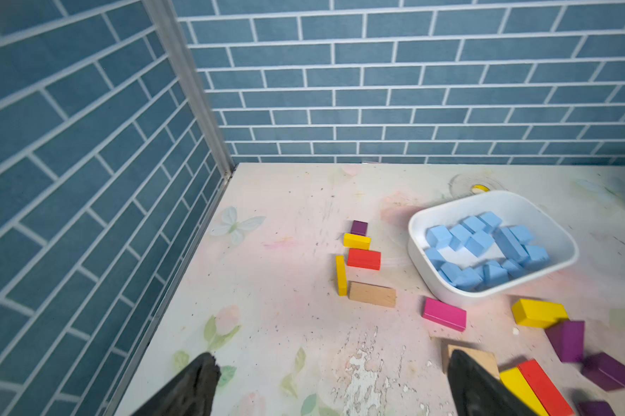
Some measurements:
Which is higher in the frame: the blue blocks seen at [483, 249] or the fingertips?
The blue blocks seen at [483, 249].
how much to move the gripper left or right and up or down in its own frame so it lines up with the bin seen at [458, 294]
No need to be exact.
Right by 18 cm, down by 15 cm.
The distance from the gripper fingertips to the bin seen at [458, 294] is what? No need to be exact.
30 cm.
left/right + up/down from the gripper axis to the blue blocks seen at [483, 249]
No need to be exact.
Right by 27 cm, down by 14 cm.
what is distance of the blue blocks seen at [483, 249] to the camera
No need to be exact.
42 cm.
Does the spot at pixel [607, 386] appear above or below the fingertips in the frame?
Below.
